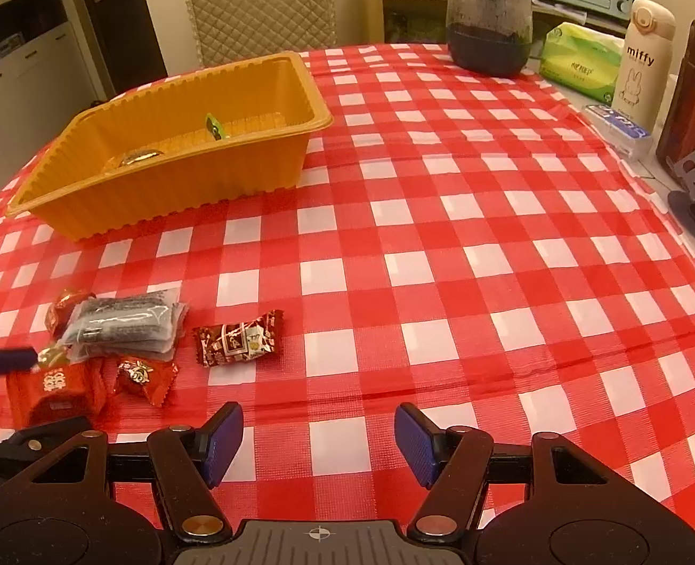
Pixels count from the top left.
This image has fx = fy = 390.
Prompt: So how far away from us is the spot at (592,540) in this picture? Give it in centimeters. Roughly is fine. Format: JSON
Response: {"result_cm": 5}

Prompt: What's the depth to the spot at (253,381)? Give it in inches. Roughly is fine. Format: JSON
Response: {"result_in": 8}

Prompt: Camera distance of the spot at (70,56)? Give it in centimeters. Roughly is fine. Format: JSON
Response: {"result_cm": 207}

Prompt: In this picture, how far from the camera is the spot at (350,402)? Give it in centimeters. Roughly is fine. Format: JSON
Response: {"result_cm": 20}

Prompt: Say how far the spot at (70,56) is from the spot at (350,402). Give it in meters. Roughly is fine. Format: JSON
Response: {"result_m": 3.27}

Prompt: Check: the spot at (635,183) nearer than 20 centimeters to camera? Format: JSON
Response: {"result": false}

